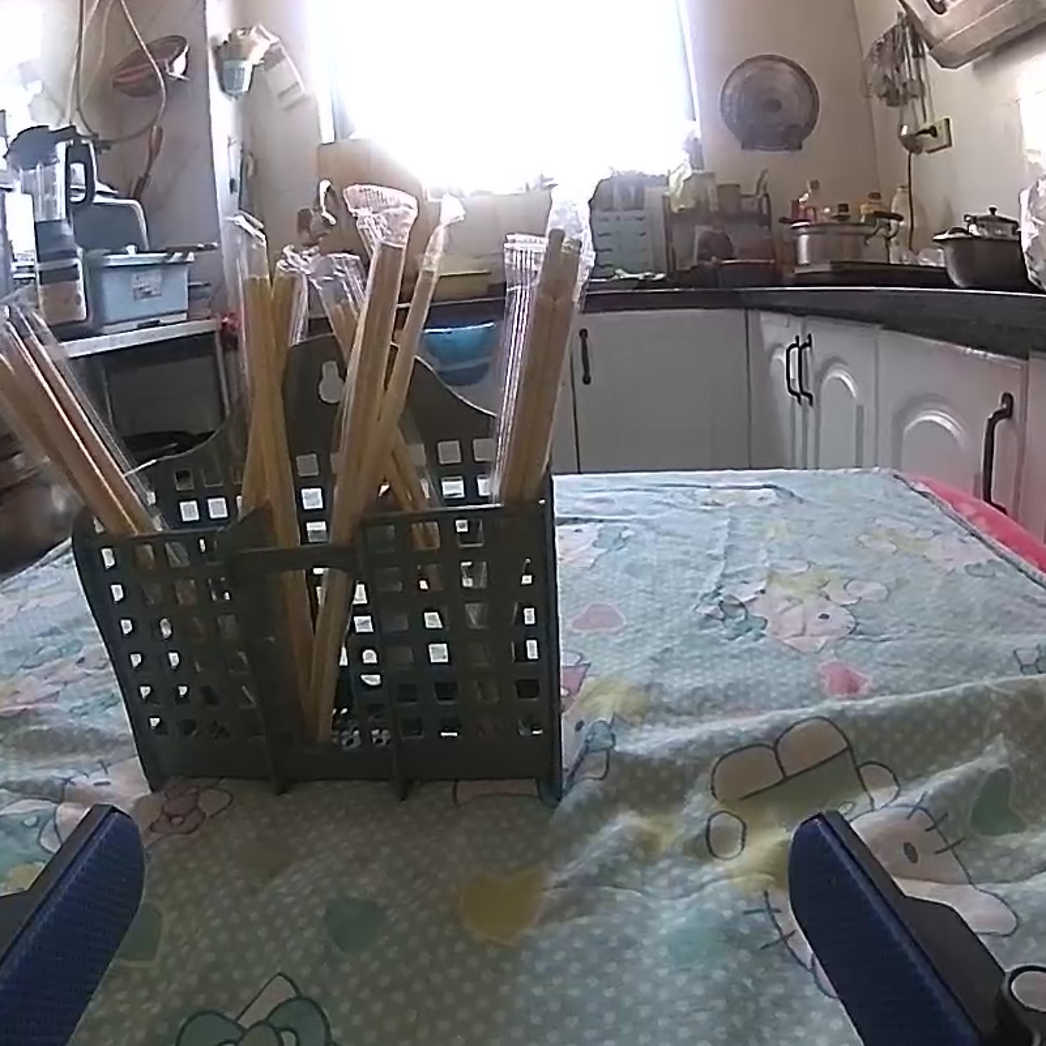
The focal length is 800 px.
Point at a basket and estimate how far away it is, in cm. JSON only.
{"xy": [447, 690], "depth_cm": 28.4}
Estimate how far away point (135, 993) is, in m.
0.199
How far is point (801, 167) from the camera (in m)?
1.941
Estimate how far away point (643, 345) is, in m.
1.731
